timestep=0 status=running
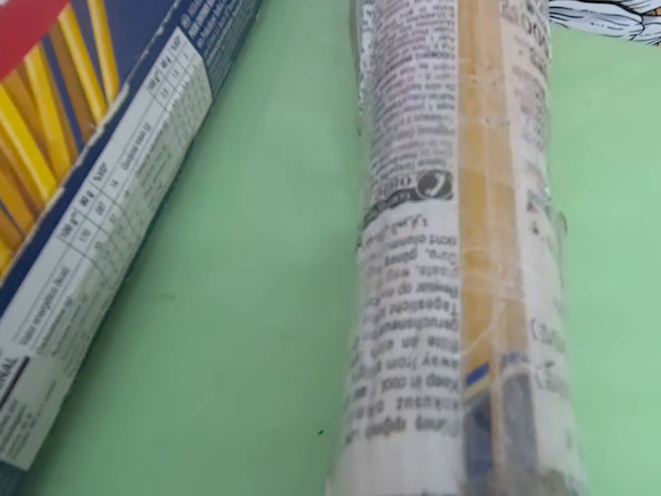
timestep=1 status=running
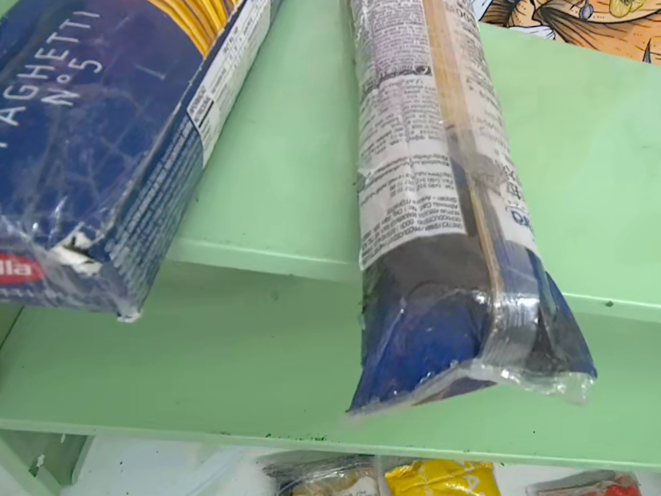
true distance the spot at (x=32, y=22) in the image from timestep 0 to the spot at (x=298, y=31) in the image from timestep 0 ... 8.5 cm
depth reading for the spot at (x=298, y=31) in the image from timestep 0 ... 19.8 cm
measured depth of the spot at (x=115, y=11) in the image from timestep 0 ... 14.4 cm
